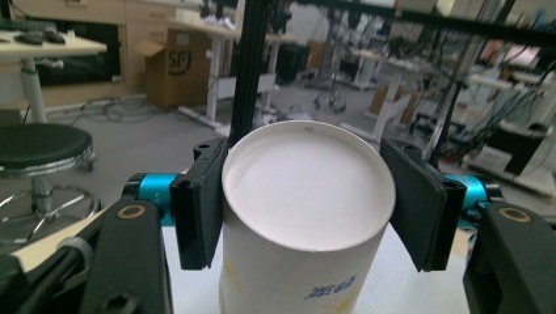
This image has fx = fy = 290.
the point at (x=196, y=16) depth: 210.0 cm
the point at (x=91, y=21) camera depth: 203.5 cm
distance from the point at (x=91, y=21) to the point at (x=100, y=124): 77.5 cm
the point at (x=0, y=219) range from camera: 107.4 cm
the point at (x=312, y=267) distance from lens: 6.8 cm
